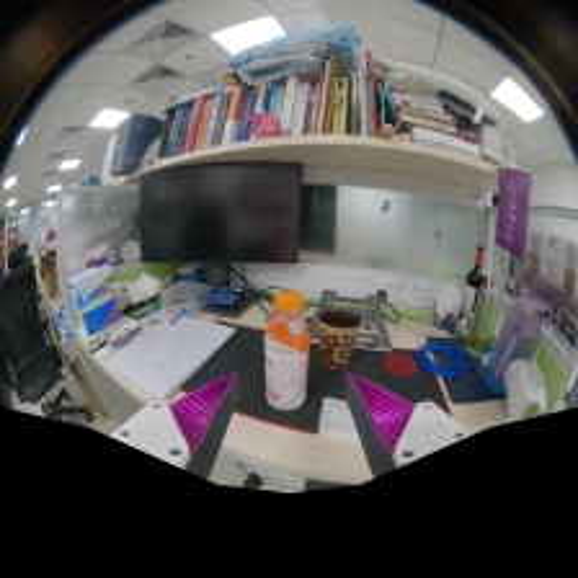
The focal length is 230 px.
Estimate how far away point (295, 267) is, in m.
0.755
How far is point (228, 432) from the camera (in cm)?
27.8
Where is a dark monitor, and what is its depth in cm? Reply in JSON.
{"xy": [243, 212], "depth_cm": 64.7}
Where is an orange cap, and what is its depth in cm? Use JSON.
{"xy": [287, 303], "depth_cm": 28.8}
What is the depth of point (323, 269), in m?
0.727
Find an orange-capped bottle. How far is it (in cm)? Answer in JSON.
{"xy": [287, 339], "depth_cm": 28.9}
